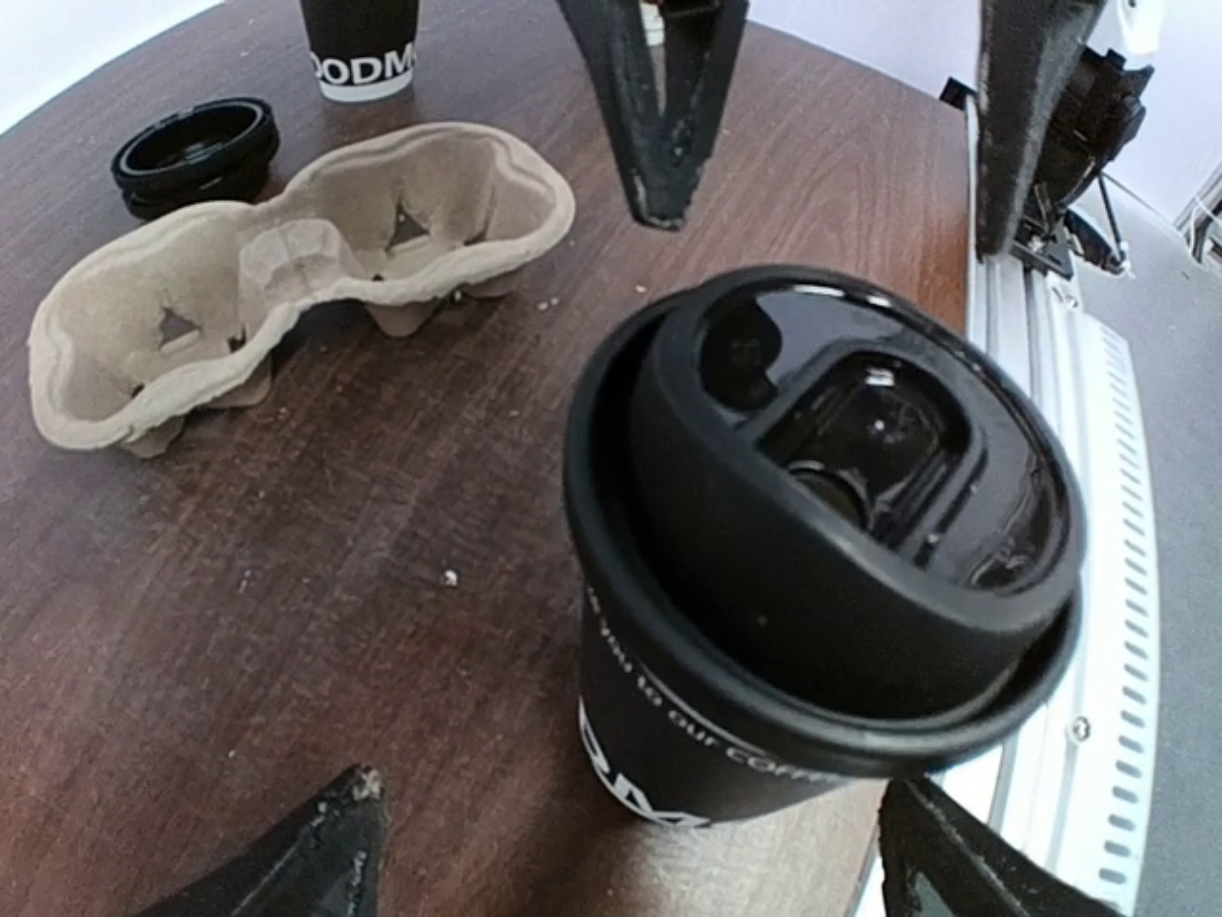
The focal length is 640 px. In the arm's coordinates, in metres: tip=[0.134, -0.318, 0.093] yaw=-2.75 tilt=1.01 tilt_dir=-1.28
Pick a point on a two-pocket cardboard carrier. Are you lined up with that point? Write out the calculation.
Two-pocket cardboard carrier: at (287, 249)
Going straight down, the gripper lands at: (589, 826)
Offset right in the picture ≈ -0.118 m
Offset up in the picture ≈ 0.165 m
Picture right, in the arm's axes = (cos(yaw), sin(yaw)) = (cos(-2.75), sin(-2.75)) = (-0.924, -0.382)
Picture up, in the arm's axes = (-sin(yaw), cos(yaw)) = (0.382, -0.924)
Move = offset right × picture right + offset up × picture up = -0.118 × (-0.924, -0.382) + 0.165 × (0.382, -0.924) = (0.172, -0.107) m
Goal = tip + move = (0.134, -0.318) + (0.172, -0.107) = (0.306, -0.425) m
Length of the move = √(0.172² + (-0.107)²) = 0.203 m
Lined up (within 0.02 m)? 0.203 ≥ 0.02, so no
